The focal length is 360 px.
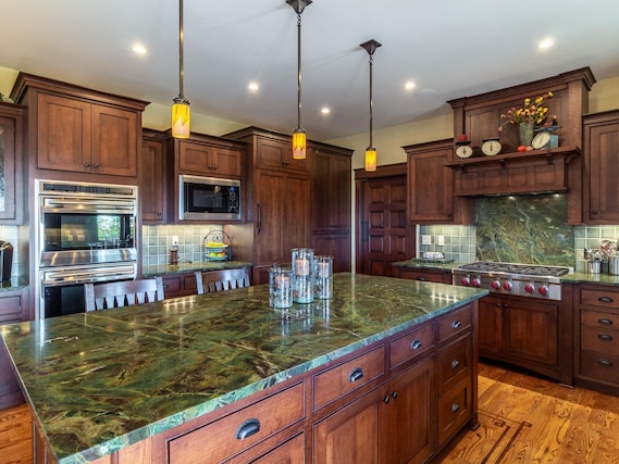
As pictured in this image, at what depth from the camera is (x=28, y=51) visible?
110 inches

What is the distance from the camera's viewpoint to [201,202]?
4068 mm

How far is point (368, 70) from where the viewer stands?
3.30 metres

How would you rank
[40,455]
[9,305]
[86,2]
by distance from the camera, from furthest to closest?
[9,305] → [86,2] → [40,455]

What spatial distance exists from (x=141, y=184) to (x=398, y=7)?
2.73 metres

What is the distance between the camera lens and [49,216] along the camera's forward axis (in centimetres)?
284

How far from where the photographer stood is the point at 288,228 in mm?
4634

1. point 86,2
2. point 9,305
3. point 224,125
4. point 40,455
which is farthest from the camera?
point 224,125

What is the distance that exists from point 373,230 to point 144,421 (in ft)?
16.0

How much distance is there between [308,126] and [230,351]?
14.3ft

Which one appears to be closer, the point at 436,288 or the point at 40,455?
the point at 40,455

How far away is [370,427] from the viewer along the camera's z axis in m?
1.54

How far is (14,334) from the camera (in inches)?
57.2

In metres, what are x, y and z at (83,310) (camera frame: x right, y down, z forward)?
(-1.94, 0.67, 3.04)

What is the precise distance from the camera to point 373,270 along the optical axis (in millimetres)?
5487

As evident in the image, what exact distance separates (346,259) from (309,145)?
183 cm

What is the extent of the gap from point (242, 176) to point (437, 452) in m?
3.42

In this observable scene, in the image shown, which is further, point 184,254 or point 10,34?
point 184,254

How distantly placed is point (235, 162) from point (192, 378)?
359cm

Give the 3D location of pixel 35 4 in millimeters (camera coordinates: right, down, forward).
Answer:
(-1720, -1425, 2212)

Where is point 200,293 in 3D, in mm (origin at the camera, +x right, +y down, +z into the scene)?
(-708, 403, 2330)

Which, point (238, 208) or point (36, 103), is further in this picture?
point (238, 208)

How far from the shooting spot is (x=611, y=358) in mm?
2990
